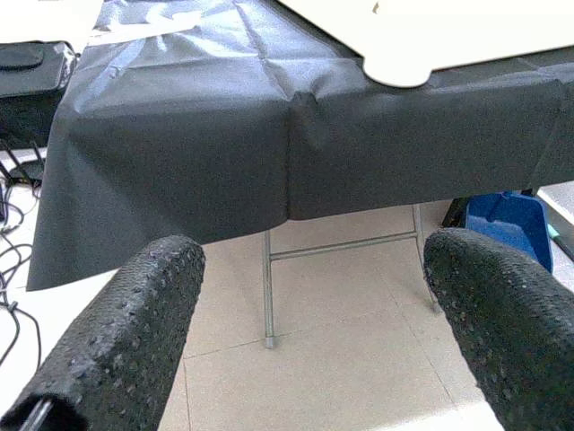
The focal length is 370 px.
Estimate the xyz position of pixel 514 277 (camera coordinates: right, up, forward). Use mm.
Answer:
(44, -12, 71)

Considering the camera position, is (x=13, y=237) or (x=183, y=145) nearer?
(x=183, y=145)

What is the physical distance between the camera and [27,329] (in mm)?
890

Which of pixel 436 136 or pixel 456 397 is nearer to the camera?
pixel 436 136

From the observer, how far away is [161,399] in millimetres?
73

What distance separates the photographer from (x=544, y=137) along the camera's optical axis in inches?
12.40

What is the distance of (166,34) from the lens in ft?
1.12

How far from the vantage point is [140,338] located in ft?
0.21

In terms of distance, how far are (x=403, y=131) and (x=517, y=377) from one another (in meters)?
0.24

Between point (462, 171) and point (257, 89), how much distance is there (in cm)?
18.8

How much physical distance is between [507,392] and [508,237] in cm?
125.7

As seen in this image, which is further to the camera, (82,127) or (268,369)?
(268,369)

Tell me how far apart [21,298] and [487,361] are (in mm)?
1169

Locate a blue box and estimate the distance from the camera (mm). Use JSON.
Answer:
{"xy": [501, 228], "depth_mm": 1167}

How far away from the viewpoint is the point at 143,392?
6.5 cm

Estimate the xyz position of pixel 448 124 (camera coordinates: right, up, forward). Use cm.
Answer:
(12.5, 7.1, 28.4)

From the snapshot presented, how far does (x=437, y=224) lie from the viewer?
119.3cm

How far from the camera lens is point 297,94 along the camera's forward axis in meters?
0.26
